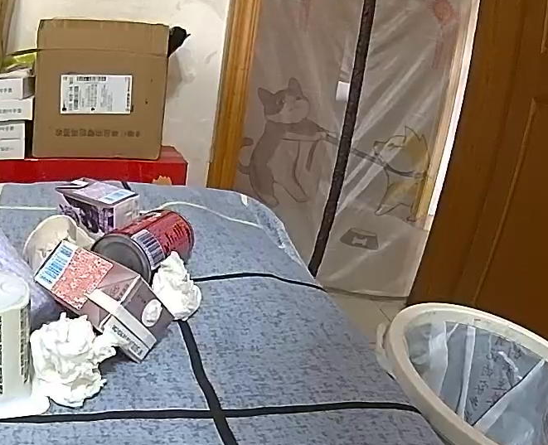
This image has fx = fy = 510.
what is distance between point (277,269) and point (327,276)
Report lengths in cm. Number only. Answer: 128.4
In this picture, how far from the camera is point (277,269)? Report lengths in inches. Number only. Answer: 17.9
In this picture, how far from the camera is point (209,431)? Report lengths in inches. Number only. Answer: 9.4
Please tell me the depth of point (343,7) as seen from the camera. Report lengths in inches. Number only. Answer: 55.6
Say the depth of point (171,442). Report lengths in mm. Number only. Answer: 224
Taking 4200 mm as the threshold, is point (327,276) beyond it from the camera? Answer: no
